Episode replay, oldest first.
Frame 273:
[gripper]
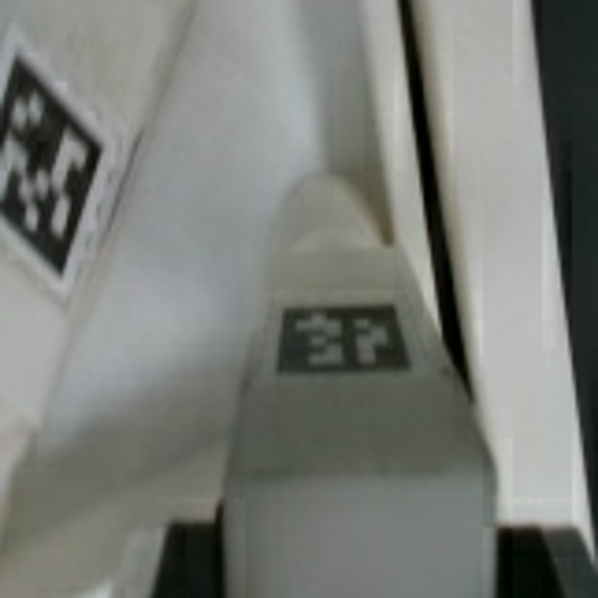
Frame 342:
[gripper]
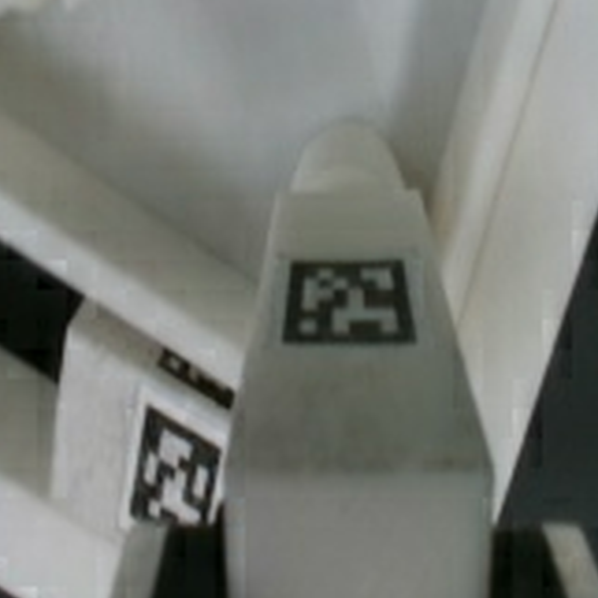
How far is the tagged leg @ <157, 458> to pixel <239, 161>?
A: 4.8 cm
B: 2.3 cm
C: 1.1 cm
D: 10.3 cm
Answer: A
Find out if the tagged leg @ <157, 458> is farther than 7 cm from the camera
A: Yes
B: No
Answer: A
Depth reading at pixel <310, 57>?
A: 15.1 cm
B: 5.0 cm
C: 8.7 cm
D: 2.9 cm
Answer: A
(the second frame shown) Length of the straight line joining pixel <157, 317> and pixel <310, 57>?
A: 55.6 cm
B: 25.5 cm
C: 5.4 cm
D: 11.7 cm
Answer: C
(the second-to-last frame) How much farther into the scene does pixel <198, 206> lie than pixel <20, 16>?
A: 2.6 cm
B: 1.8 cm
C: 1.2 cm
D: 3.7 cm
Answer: D
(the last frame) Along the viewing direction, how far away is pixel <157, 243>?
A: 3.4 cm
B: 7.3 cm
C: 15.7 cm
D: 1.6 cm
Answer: C
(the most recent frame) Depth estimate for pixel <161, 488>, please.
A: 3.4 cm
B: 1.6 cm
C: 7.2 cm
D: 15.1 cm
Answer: D
